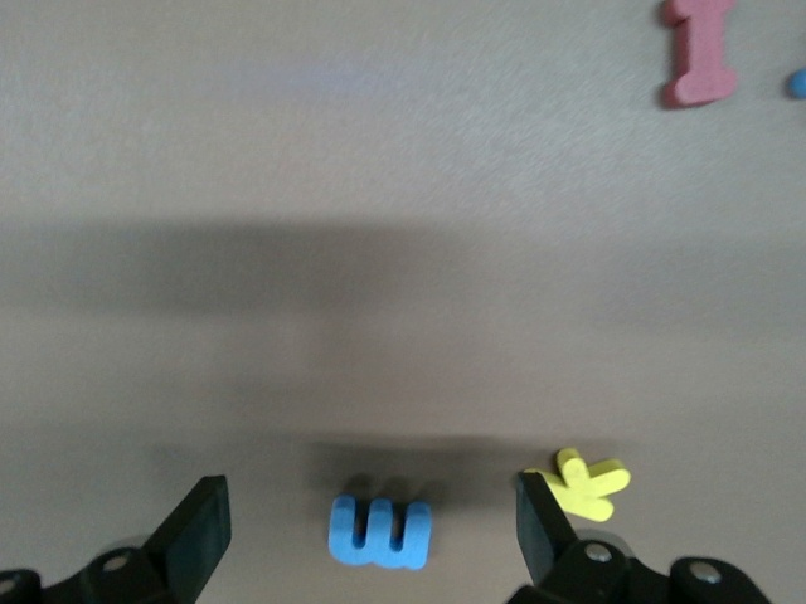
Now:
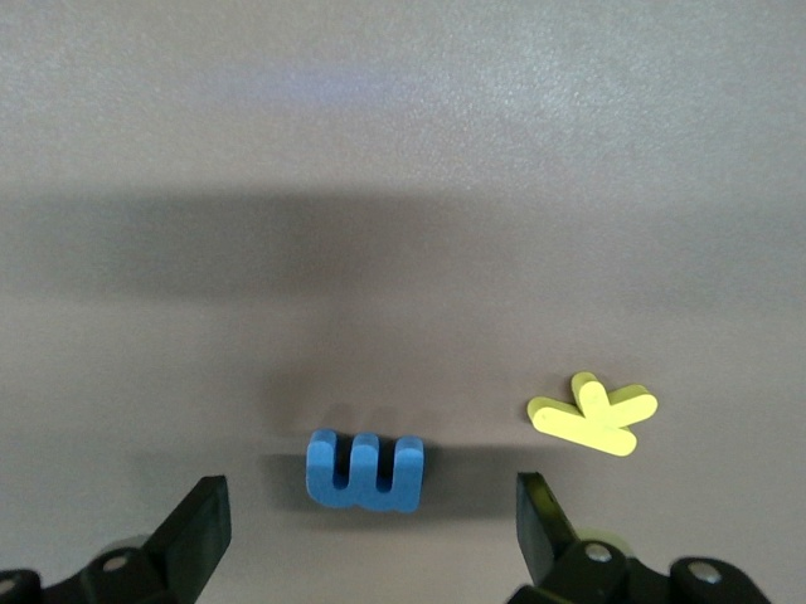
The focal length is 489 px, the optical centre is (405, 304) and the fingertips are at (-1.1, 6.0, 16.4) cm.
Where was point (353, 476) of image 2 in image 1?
[370, 537]
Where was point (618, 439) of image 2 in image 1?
[597, 507]
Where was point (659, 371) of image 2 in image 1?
[631, 448]
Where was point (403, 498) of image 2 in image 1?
[413, 556]
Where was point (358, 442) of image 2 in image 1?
[374, 508]
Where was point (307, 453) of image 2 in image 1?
[330, 515]
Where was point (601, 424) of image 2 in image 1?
[582, 494]
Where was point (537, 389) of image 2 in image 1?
[527, 462]
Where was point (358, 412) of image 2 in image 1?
[373, 480]
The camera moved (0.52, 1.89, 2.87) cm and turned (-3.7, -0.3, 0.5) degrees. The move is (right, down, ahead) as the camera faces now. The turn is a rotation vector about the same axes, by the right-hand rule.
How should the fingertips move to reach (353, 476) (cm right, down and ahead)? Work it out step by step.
Match in image 1: (370, 537)
Lens distortion: small
Without the rotation = (370, 537) rotated by (3.7, 0.3, -0.5) degrees = (375, 500)
Parallax in y = 500 - 476 = 24 px
Pixels from centre = 500 - 304 = 196 px
Depth = (focal length * move down - pixels from centre * move ahead) / parallax = (489 * 1.89 - 196 * 2.87) / 24 = (924.21 - 562.52) / 24 = 361.69 / 24 = 15.1 cm
Right of the camera = (x - centre x) * depth / focal length = (353 - 405) * 15.1 / 489 = -1.6 cm
Down from the camera = (y - centre y) * depth / focal length = (476 - 304) * 15.1 / 489 = 5.3 cm
From the fingertips = (right, down, depth) - fingertips = (-1.6, 5.3, 15.1) - (-1.1, 6.0, 16.4) = (-0.5, -0.7, -1.3) cm
If I closed now, would that point be between the fingertips? yes
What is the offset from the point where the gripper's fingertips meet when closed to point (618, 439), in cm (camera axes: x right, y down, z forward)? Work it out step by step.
Match in image 1: (597, 507)
Lens distortion: small
Without the rotation = (597, 507) rotated by (3.7, 0.3, -0.5) degrees = (597, 470)
Parallax in y = 470 - 439 = 31 px
Pixels from centre = 470 - 304 = 166 px
Depth = (focal length * move down - pixels from centre * move ahead) / parallax = (489 * 1.89 - 166 * 2.87) / 31 = (924.21 - 476.42) / 31 = 447.79 / 31 = 14.4 cm
Right of the camera = (x - centre x) * depth / focal length = (618 - 405) * 14.4 / 489 = 6.3 cm
Down from the camera = (y - centre y) * depth / focal length = (439 - 304) * 14.4 / 489 = 4.0 cm
From the fingertips = (right, down, depth) - fingertips = (6.3, 4.0, 14.4) - (-1.1, 6.0, 16.4) = (7.4, -2.0, -2.0) cm
If I closed now, would that point be between the fingertips? no
